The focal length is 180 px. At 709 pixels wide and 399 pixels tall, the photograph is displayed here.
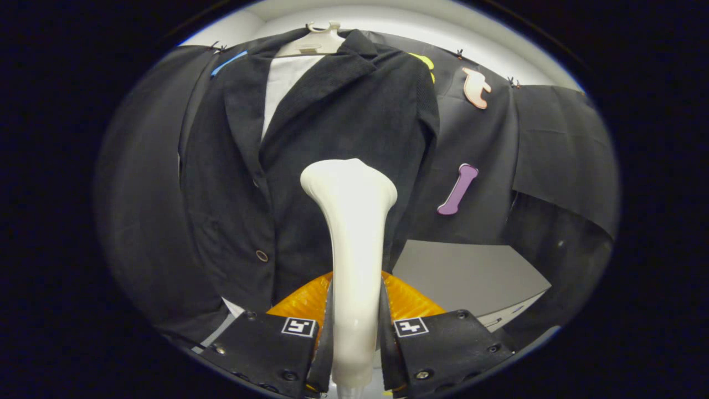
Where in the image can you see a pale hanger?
(313, 41)

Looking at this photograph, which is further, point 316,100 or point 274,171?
point 274,171

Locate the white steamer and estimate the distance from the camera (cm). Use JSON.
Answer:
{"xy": [354, 265], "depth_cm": 11.4}

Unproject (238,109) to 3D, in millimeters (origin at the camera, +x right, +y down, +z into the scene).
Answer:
(-161, -149, 166)

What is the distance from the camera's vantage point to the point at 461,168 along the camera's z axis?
69.6 centimetres

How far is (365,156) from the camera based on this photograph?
217mm

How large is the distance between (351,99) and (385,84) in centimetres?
5.8

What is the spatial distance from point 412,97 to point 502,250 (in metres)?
0.658

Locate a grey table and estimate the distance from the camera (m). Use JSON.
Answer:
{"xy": [470, 277], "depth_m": 0.351}

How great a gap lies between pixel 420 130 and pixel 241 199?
10.54 inches

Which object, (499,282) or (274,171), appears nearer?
(274,171)

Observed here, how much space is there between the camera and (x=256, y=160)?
0.192m

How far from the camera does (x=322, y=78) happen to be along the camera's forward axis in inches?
6.71

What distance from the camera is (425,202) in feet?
2.482

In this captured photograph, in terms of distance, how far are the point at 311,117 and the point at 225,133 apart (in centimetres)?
12.8

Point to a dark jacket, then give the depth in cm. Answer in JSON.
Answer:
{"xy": [299, 137], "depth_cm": 20.0}

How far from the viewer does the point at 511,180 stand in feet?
2.204

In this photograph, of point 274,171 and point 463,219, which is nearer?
point 274,171

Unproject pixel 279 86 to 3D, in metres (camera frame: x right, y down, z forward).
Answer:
(-0.110, -0.192, 0.179)

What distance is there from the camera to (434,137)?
0.217 m

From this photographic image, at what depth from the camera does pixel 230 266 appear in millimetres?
245
